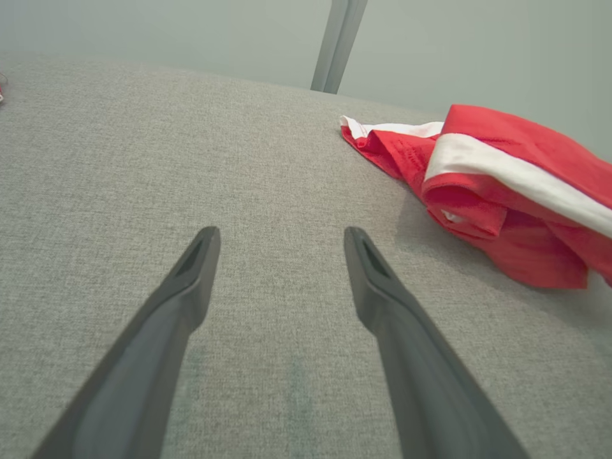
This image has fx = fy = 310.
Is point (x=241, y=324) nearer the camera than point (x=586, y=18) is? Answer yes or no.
Yes
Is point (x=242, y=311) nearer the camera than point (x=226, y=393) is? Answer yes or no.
No
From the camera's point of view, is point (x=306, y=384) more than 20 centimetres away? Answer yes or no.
No
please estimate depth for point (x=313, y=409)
14 centimetres
